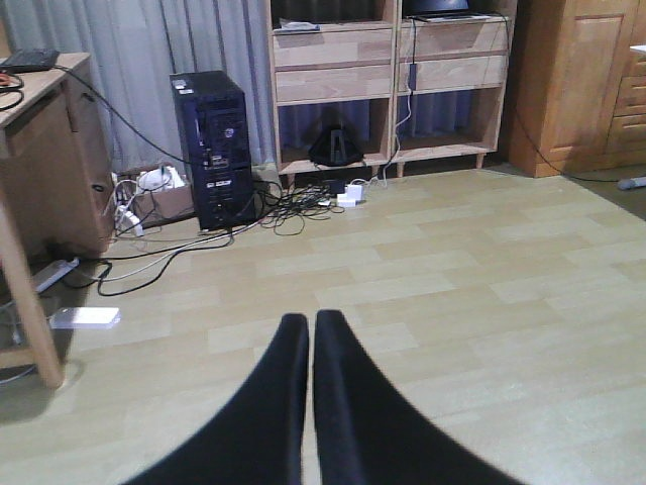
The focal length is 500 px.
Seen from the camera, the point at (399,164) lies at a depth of 2.6 meters.
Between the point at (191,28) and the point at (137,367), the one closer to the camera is the point at (137,367).
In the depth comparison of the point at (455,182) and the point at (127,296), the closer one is the point at (127,296).
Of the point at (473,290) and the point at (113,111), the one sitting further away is the point at (113,111).
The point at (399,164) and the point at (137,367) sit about 1.7 meters from each other.
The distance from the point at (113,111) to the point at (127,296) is 1.0 meters.
